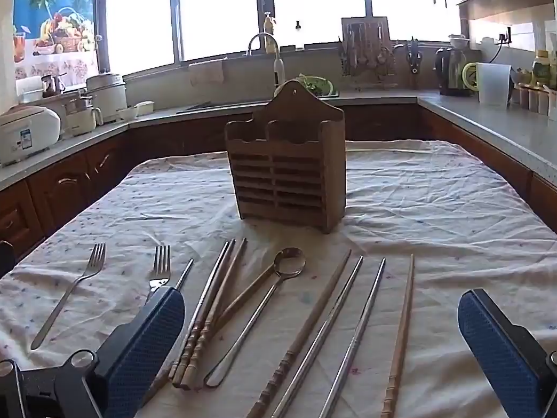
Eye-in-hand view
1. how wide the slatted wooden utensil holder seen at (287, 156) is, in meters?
0.159 meters.
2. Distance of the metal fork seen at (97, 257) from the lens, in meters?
0.364 meters.
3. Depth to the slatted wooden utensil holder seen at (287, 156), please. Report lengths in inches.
15.8 inches.
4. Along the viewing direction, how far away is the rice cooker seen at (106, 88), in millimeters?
1584 millimeters.
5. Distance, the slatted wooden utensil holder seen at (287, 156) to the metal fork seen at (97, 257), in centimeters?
29.2 centimeters.
